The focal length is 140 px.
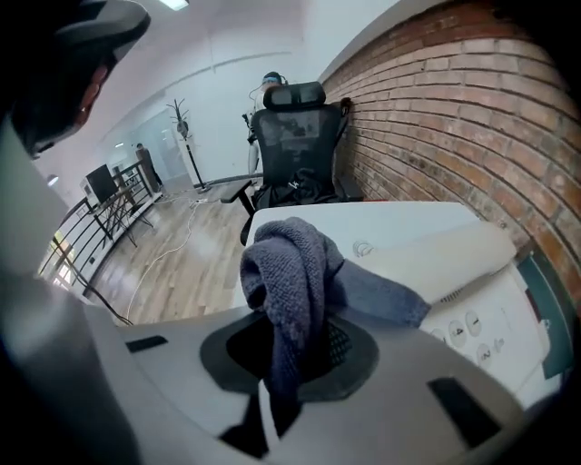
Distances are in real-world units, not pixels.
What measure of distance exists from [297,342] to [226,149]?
297.6cm

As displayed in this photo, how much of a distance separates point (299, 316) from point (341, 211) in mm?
209

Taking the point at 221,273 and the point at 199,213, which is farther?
the point at 199,213

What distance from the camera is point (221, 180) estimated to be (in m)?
2.59

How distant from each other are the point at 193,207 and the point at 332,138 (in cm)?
231.5

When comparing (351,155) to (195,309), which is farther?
(351,155)

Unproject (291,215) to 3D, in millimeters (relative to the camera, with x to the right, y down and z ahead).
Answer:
(-3, -29, 233)

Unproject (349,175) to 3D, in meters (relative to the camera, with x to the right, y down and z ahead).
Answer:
(0.508, -0.518, 1.141)

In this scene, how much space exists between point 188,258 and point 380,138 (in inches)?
73.94

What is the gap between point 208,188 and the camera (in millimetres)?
2494

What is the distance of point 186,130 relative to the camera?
177.9 cm

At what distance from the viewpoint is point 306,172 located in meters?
0.80

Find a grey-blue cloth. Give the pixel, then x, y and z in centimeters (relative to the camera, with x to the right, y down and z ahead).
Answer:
[295,272], at (0.1, 2.1, 7.1)

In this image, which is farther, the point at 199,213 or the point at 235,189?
the point at 199,213

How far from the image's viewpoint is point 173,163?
94.50 inches

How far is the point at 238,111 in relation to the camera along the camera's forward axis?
1.78 m

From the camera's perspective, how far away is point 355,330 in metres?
0.06

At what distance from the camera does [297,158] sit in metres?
0.78
